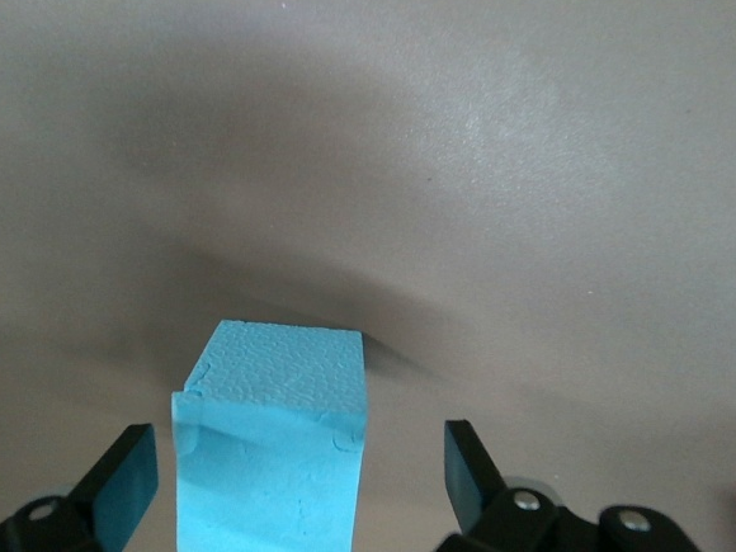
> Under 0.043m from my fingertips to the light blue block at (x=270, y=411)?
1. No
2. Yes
2
